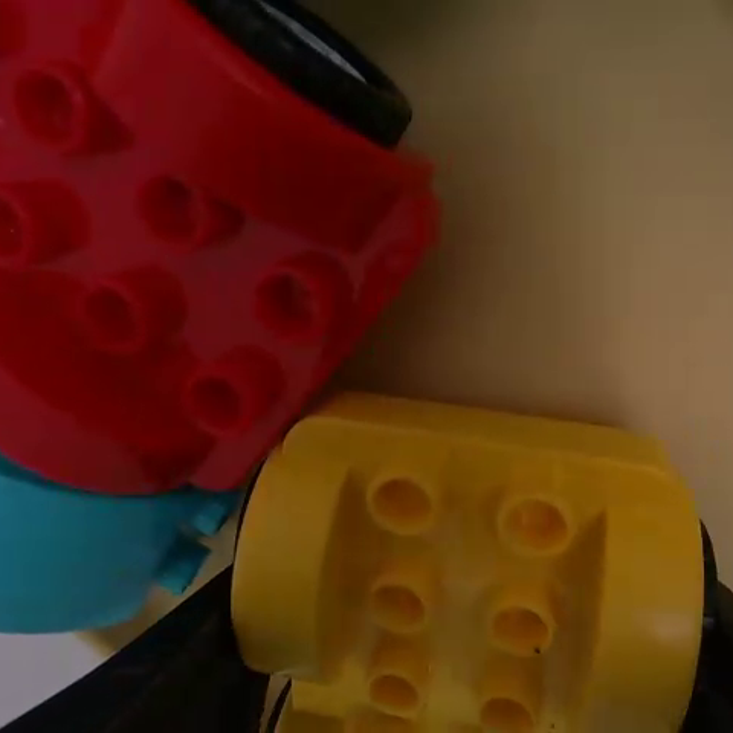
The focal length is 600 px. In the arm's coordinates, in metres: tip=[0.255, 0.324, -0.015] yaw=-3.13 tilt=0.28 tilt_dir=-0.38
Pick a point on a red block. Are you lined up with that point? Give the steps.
Red block: pixel (148, 290)
Where the gripper would land: (454, 588)
Gap right in the image ≈ -0.032 m
Gap up in the image ≈ 0.050 m
Image right, in the arm's axes = (cos(yaw), sin(yaw)) = (cos(-3.13), sin(-3.13)) = (-1.000, -0.012)
Image up, in the arm's axes = (-sin(yaw), cos(yaw)) = (0.012, -1.000)
Move = gap right × image right + gap up × image up = -0.032 × (-1.000, -0.012) + 0.050 × (0.012, -1.000) = (0.033, -0.050) m
Goal = tip + move = (0.255, 0.324) + (0.033, -0.050) = (0.288, 0.274) m
Distance to move = √(0.033² + (-0.050)²) = 0.060 m
Lined up (within 0.02 m)? 0.060 ≥ 0.02, so no
